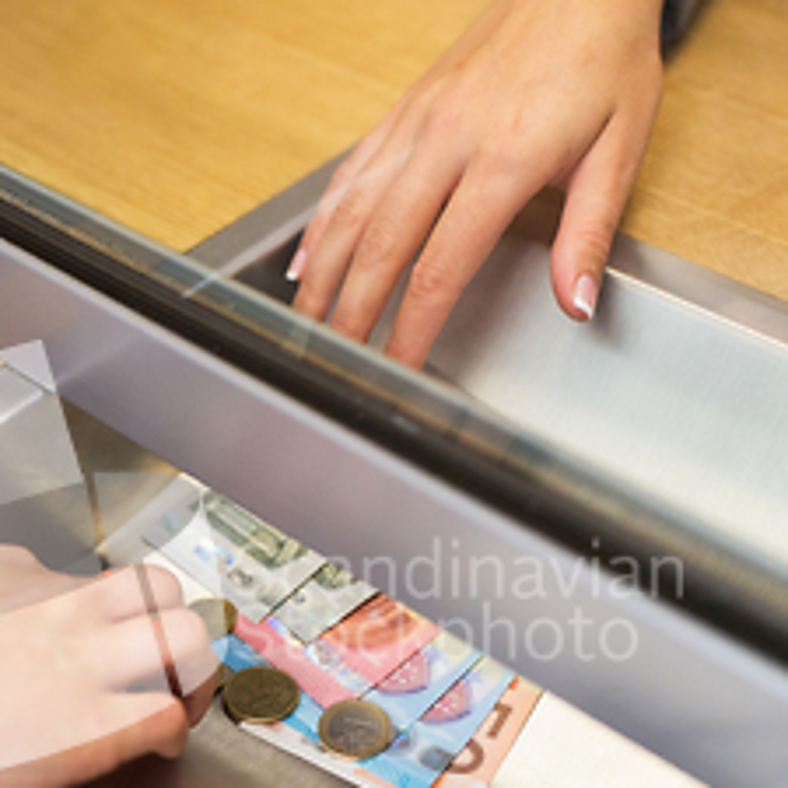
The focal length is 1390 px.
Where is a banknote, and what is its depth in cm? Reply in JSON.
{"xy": [453, 775], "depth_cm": 45.9}
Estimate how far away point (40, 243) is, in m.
0.503
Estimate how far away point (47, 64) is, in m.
0.567
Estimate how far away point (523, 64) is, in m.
0.531
